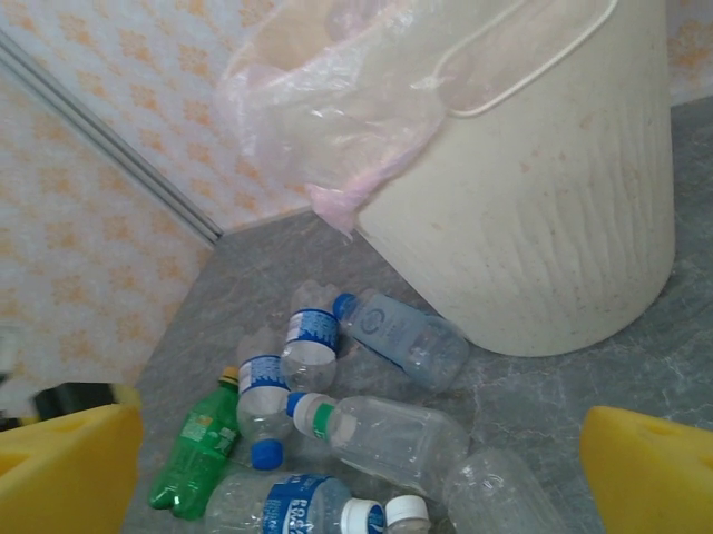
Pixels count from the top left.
Is the green bottle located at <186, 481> left or right of the robot hand? Answer: left
Calculate the end-effector-frame translation, excluding approach, that aligns the gripper with the white screw cap located at <409, 506>. Give it in centimetres. Answer: 3.4 cm right, 21.8 cm down
Let me know the depth of the white screw cap located at <409, 506>. Give it in centimetres. Answer: roughly 30.8 cm
How far forward of the tool tip is the green bottle, along the tool axis (centimetres)? Answer: roughly 23.8 cm
